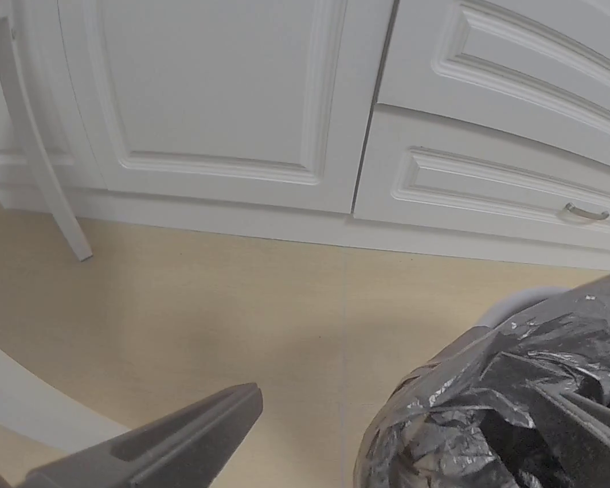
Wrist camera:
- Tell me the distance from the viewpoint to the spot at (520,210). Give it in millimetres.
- ~384 mm.
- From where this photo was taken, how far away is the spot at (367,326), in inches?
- ~16.2 in.
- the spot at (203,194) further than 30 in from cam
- Nope.
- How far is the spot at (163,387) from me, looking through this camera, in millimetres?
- ~352 mm.
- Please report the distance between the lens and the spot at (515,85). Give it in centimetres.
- ~24.9 cm.
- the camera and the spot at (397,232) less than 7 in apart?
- Nope.
